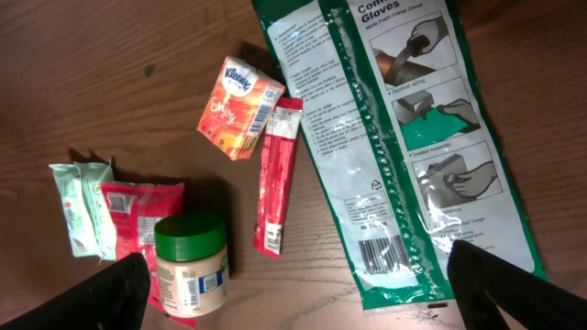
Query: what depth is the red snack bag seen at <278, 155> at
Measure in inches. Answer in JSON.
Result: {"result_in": 10.3}
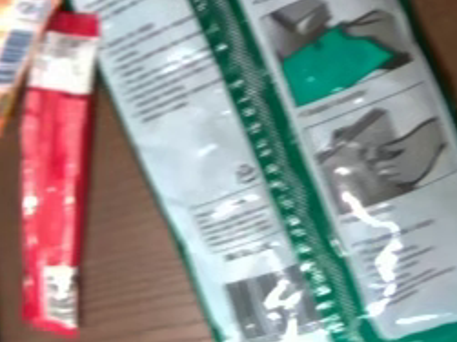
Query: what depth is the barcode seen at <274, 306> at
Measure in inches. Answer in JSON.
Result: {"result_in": 10.1}
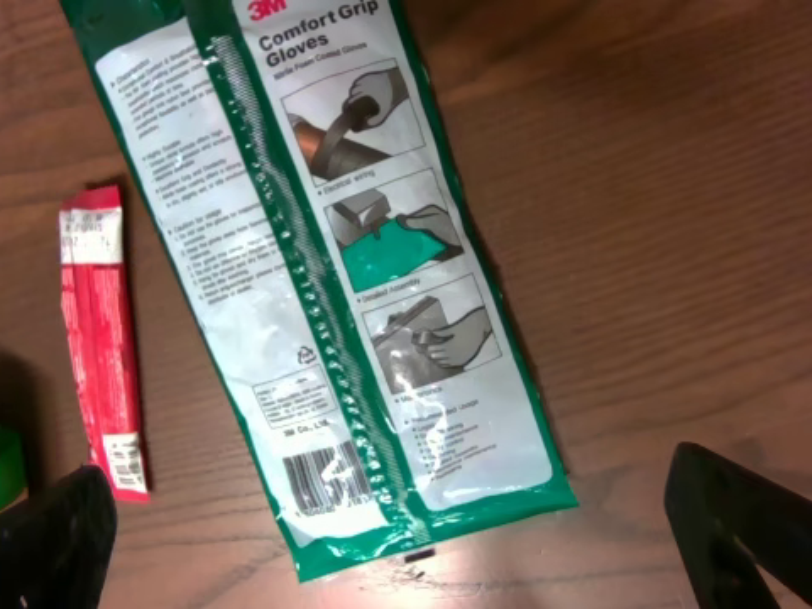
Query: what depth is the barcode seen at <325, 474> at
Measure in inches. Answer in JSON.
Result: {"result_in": 10.0}
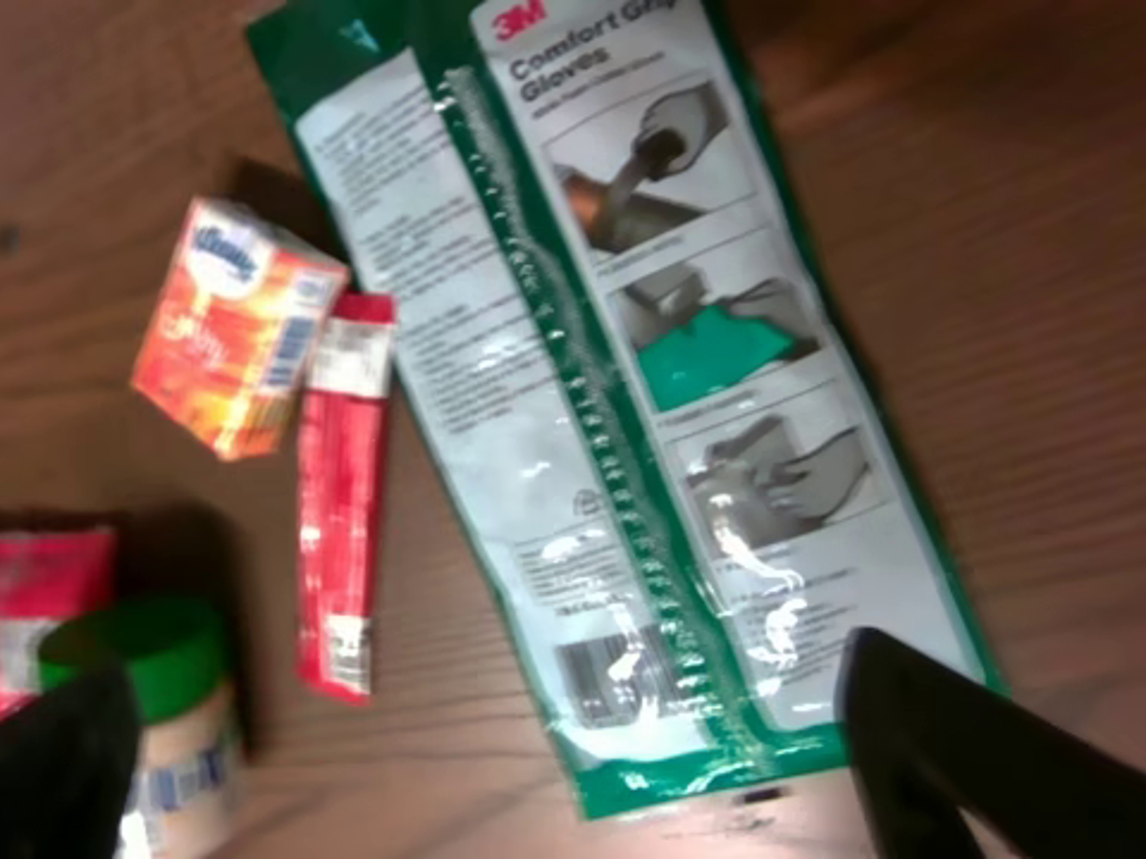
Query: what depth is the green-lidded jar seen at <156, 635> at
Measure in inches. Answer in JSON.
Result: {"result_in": 11.0}
